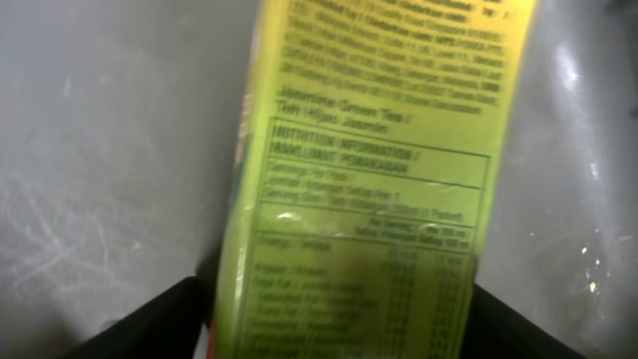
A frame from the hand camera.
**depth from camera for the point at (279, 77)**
5.7 cm

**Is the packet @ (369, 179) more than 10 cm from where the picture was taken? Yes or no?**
No

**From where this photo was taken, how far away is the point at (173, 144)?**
9.1 cm

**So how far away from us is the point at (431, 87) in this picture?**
6.3 cm

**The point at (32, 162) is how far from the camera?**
8.4 cm

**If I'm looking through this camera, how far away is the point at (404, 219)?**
6.4 cm

